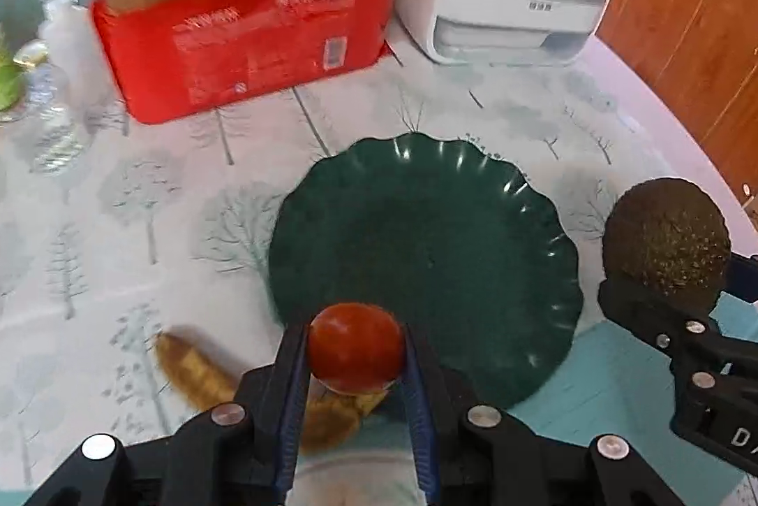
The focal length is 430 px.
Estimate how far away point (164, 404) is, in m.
0.258
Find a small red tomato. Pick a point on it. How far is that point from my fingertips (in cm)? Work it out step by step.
Where the fingertips would meet: at (347, 338), depth: about 13.1 cm
Small red tomato: at (356, 344), depth: about 10.8 cm
Ahead = object depth - fingertip depth = 10.8 - 13.1 = -2.3 cm
Right of the fingertips: about 0.2 cm
Down from the fingertips: about -0.5 cm
Straight-line distance = sqrt(ahead^2 + right^2 + down^2) = sqrt((-2.3)^2 + 0.2^2 + (-0.5)^2) = 2.4 cm
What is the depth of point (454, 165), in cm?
36.4
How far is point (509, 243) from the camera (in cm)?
33.5
